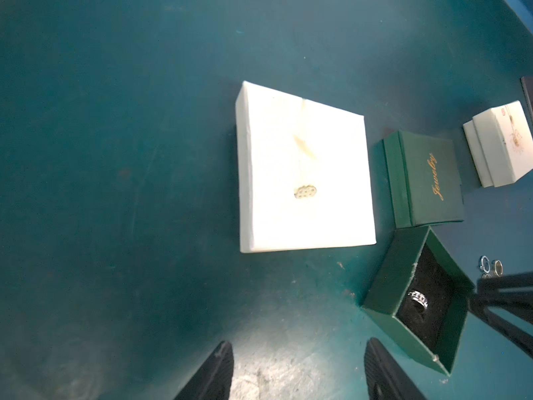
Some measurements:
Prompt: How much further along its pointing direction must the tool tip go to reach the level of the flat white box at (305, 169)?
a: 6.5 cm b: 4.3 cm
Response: a

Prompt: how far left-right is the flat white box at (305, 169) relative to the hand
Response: 0.3 cm to the right

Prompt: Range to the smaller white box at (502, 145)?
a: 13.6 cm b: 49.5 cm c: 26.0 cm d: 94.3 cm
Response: c

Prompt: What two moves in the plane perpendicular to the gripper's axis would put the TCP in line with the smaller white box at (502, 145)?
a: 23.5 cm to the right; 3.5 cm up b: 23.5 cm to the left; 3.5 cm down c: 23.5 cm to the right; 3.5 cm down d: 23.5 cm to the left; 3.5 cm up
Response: a

